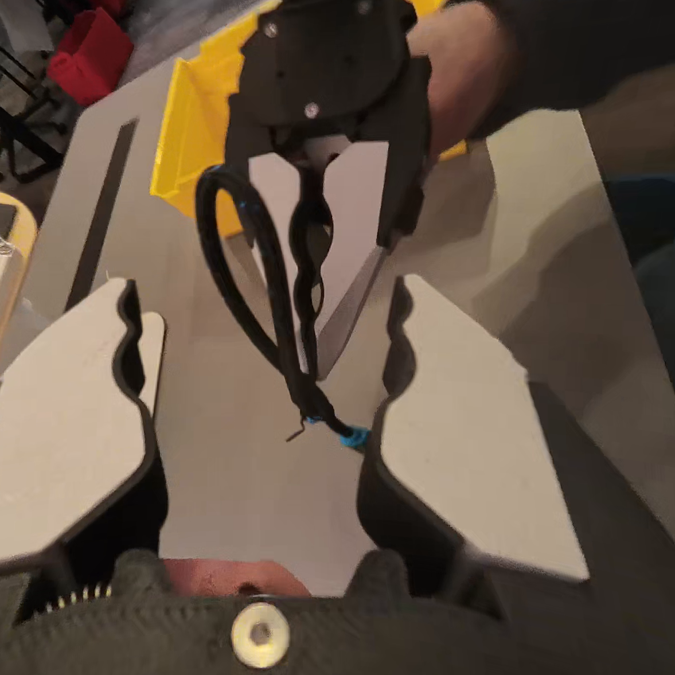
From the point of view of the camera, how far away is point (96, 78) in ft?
7.52

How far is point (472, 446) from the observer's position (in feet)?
0.26

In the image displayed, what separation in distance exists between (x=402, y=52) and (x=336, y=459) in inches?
10.81

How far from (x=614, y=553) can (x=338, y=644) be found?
0.04 m

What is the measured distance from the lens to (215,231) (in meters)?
0.16

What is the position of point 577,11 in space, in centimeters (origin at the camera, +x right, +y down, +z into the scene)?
(11.0, -15.6, 23.4)

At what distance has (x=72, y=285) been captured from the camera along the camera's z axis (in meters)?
0.60

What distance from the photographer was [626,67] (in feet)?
0.85

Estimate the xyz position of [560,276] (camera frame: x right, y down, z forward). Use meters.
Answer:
(0.149, -0.044, 0.350)

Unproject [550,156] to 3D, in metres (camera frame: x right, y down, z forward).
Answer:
(0.160, -0.143, 0.388)

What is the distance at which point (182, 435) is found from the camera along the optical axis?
0.43 meters

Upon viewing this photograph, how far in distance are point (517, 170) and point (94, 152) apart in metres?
0.69

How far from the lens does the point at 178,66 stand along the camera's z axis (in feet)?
1.65

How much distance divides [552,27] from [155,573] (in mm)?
282

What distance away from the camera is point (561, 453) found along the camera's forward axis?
0.08 metres

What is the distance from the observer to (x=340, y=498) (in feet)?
1.15
